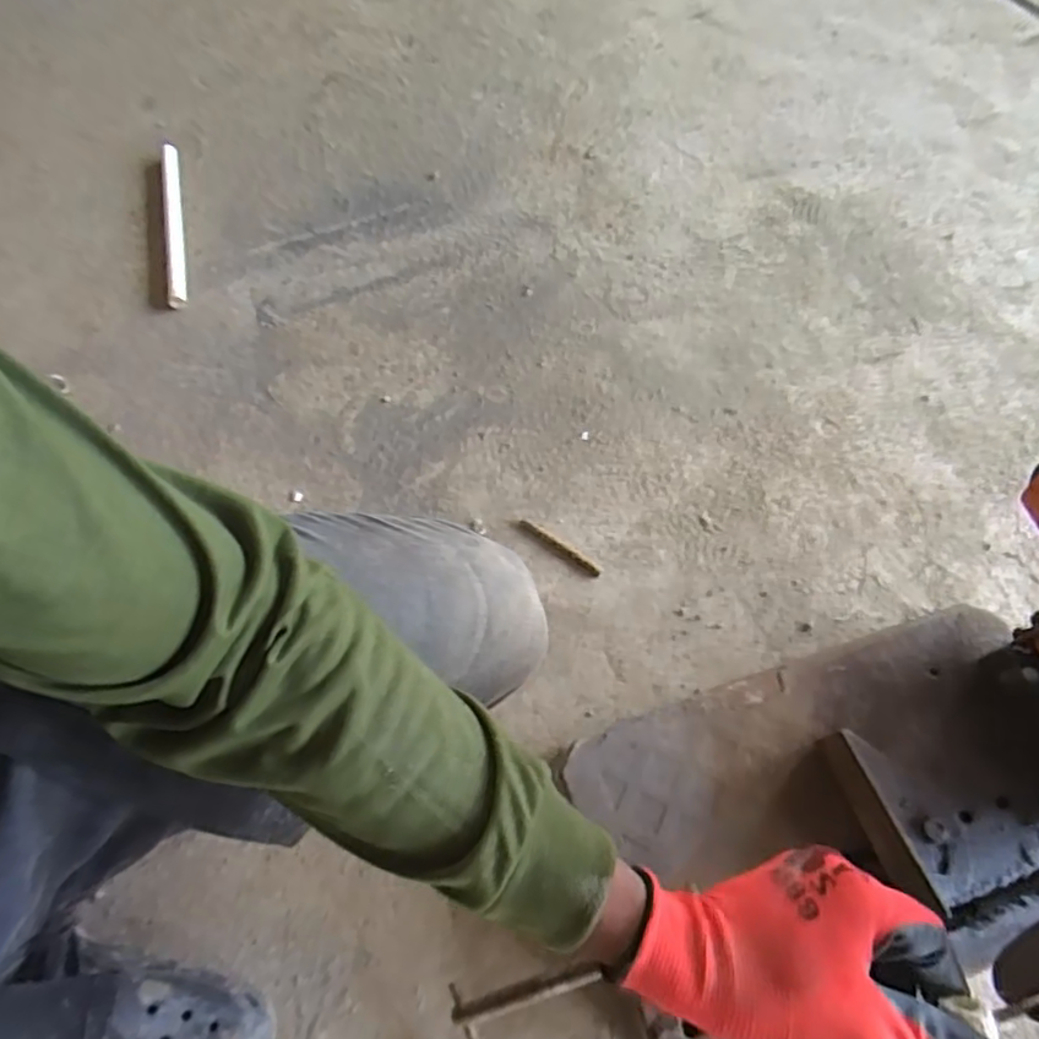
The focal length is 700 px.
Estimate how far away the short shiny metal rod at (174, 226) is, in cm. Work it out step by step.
Endpoints: (170, 144), (177, 310)
True span: about 24.5 cm
Apparent span = sqrt((177 - 170)^2 + (310 - 144)^2) = 166 px
Distance from the camera = focal length * true span / apparent span = 700 * 24.5 / 166 = 103.3 cm
